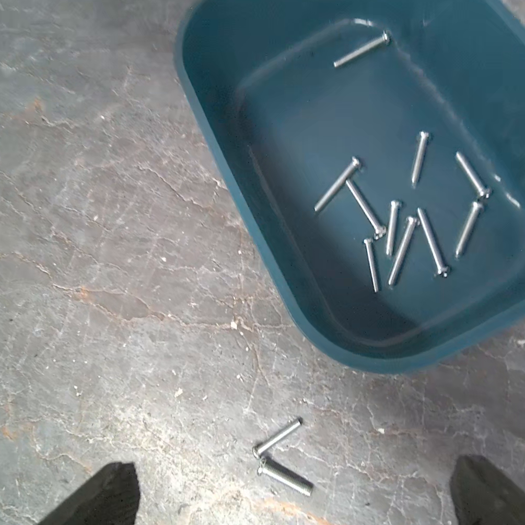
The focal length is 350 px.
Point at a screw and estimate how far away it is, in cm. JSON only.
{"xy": [356, 162], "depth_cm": 24.3}
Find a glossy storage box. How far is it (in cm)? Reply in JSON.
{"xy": [464, 78], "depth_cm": 22.0}
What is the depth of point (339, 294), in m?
0.23
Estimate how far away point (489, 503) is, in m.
0.08
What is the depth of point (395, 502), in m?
0.20
